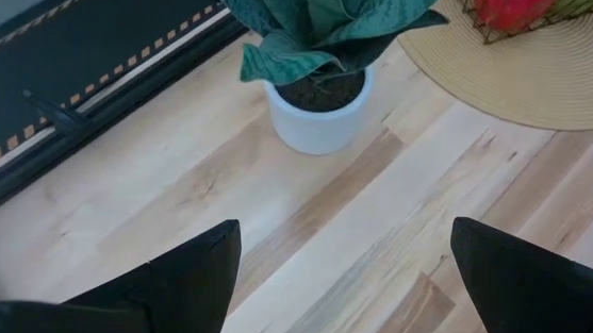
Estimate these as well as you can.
How far is the potted plant at (327, 22) laterally from where the fingertips are (cm)? Tell me briefly.
Answer: 0.3 cm to the left, roughly.
What's the left-right separation from the fingertips to the white pot at (317, 133) (cm)? Tell me briefly.
Answer: Roughly 0.8 cm to the left.
How much more forward travel do the fingers need to be level with the potted plant at (327, 22) (cm)? Tell me briefly.
Answer: The potted plant at (327, 22) is 14.6 cm ahead.
distance from camera to the white pot at (317, 133) (cm)? Tell me briefly.
Answer: Depth: 30.6 cm.
